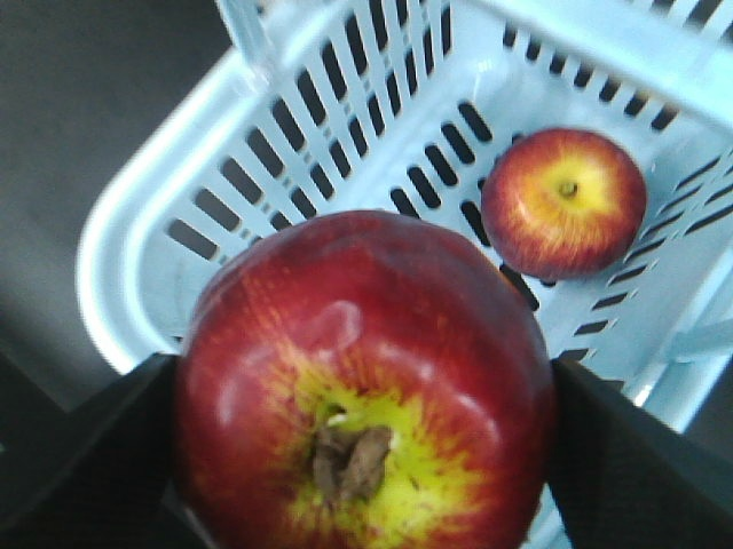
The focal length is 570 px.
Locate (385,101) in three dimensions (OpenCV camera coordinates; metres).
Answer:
(0.009, -0.087, 0.320)

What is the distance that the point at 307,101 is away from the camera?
266mm

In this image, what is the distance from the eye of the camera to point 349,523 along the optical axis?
0.287 ft

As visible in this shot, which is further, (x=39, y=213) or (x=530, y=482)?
(x=39, y=213)

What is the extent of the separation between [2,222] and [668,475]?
40.9 centimetres

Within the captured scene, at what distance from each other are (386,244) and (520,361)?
30mm

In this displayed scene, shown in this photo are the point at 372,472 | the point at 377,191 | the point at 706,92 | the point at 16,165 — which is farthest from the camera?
the point at 16,165

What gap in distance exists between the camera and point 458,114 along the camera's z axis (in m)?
0.347

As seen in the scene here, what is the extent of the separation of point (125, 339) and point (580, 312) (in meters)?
0.223

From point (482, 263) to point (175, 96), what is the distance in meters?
0.338

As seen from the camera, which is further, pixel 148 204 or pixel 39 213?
pixel 39 213

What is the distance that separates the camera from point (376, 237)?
0.102m

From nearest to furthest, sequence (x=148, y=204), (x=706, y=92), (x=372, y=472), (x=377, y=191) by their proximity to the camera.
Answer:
(x=372, y=472) < (x=706, y=92) < (x=148, y=204) < (x=377, y=191)

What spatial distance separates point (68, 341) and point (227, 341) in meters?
0.303

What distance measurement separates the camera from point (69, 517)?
7.6 cm

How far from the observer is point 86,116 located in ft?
1.280

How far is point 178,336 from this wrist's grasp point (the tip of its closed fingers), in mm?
129

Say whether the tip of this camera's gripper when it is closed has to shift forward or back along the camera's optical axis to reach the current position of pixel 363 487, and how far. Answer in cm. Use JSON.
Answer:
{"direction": "back", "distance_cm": 3.2}

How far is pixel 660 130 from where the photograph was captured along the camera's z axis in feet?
1.059

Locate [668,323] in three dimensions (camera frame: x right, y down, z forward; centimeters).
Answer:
(10.4, 2.3, 20.1)

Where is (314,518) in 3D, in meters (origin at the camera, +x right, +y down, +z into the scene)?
(-0.009, 0.040, 0.088)

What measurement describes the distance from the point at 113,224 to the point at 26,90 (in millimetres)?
268

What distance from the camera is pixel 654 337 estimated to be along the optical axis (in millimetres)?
203

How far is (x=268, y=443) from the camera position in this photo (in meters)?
0.090

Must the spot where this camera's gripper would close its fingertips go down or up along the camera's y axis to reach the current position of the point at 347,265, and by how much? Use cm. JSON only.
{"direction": "up", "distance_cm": 2.8}

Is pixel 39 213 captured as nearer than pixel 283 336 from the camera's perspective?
No

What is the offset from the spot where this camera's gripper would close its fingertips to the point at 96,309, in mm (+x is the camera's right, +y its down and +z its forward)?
(-93, -12, 75)
